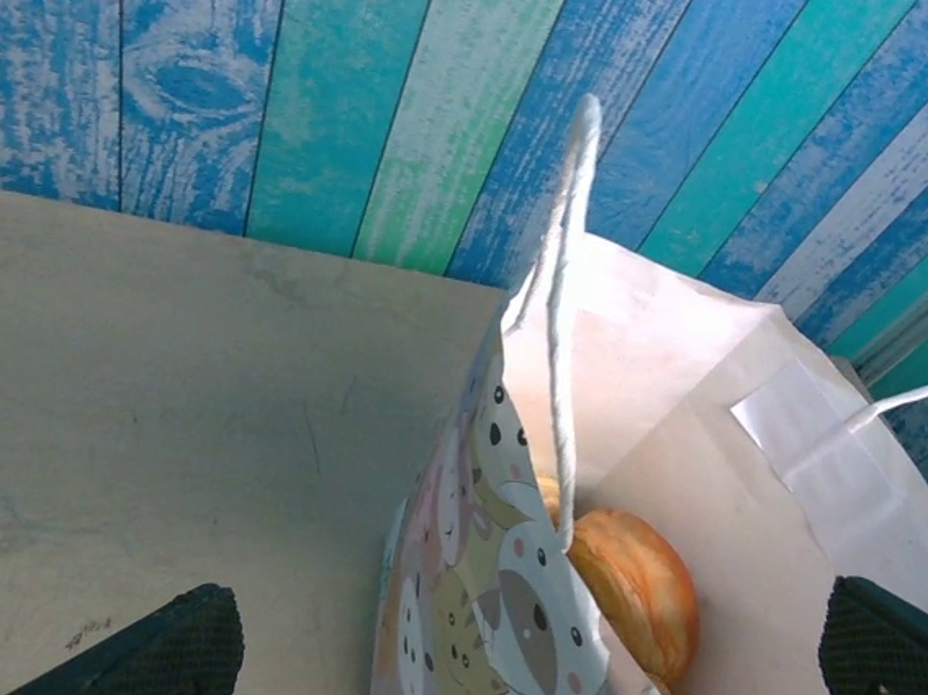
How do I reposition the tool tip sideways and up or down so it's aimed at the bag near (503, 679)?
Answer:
0.008 m left; 0.083 m down.
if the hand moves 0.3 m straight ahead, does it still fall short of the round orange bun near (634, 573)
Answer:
No.
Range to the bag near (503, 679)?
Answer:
About 0.182 m.
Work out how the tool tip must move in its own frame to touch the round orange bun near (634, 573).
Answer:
0.048 m right; 0.136 m down; 0.156 m forward.
